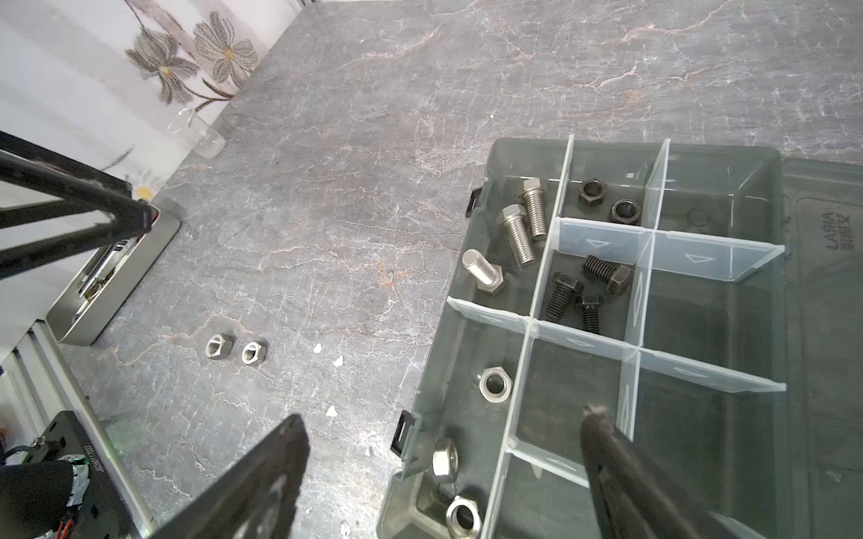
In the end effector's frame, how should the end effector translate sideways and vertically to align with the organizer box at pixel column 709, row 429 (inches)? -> To line the gripper up with the organizer box at pixel column 709, row 429 in its own frame, it should move 6.8 in to the right and 3.4 in down.
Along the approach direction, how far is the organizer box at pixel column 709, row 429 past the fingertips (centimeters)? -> Projected onto the approach axis, the distance from the fingertips to the organizer box at pixel column 709, row 429 comes to 6.7 cm.
